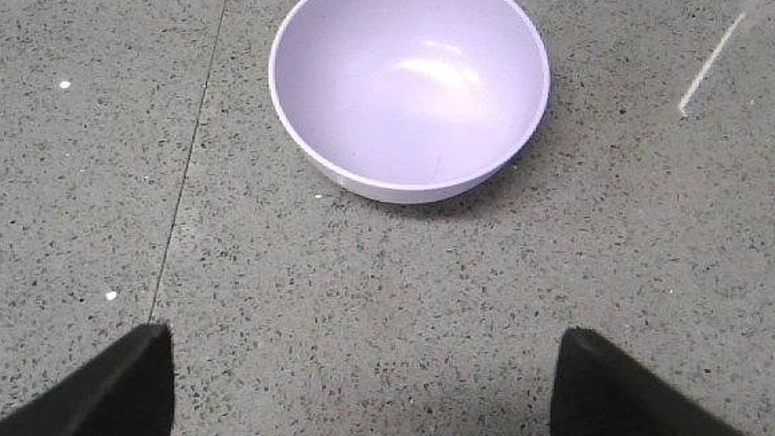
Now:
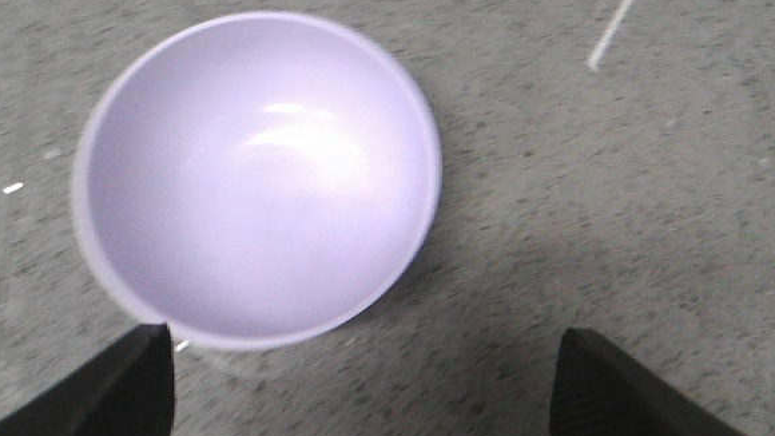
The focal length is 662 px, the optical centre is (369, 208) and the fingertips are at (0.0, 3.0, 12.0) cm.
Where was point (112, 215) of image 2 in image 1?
[290, 93]
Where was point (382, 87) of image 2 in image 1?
[518, 37]
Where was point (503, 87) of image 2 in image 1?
[603, 58]
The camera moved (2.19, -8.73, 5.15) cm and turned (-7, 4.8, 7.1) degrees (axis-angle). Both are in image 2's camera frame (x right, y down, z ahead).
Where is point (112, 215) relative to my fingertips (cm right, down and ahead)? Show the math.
Match in image 1: (290, 93)
Lens distortion: small
Without the rotation = (290, 93) rotated by (7, -4.8, -7.1) degrees = (211, 20)
Parallax in y = 20 - 215 = -195 px
Pixels from centre = 20 - 208 = -188 px
Depth = (focal length * move down - pixels from centre * move ahead) / parallax = (662 * (-8.73) - (-188) * 5.15) / (-195) = (-5779.26 - (-968.2)) / (-195) = -4811.06 / (-195) = 24.7 cm
Right of the camera = (x - centre x) * depth / focal length = (112 - 369) * 24.7 / 662 = -9.6 cm
Down from the camera = (y - centre y) * depth / focal length = (215 - 208) * 24.7 / 662 = 0.3 cm
From the fingertips = (right, down, depth) - fingertips = (-9.6, 0.3, 24.7) - (0.0, 3.0, 12.0) = (-9.6, -2.7, 12.7) cm
Between the fingers? no
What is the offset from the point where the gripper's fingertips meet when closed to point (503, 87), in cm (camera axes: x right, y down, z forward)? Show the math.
Match in image 1: (603, 58)
Lens distortion: small
Without the rotation = (603, 58) rotated by (7, -4.8, -7.1) degrees = (525, -50)
Parallax in y = -50 - 87 = -137 px
Pixels from centre = -50 - 208 = -258 px
Depth = (focal length * move down - pixels from centre * move ahead) / parallax = (662 * (-8.73) - (-258) * 5.15) / (-137) = (-5779.26 - (-1328.7)) / (-137) = -4450.56 / (-137) = 32.5 cm
Right of the camera = (x - centre x) * depth / focal length = (503 - 369) * 32.5 / 662 = 6.6 cm
Down from the camera = (y - centre y) * depth / focal length = (87 - 208) * 32.5 / 662 = -5.9 cm
From the fingertips = (right, down, depth) - fingertips = (6.6, -5.9, 32.5) - (0.0, 3.0, 12.0) = (6.6, -8.9, 20.5) cm
Between the fingers? no
